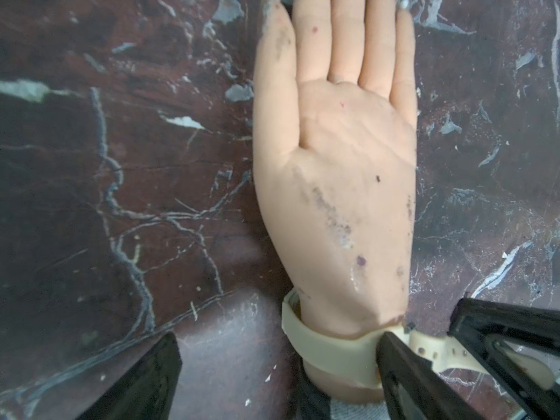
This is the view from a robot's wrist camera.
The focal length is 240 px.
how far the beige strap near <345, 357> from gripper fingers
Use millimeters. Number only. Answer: 27
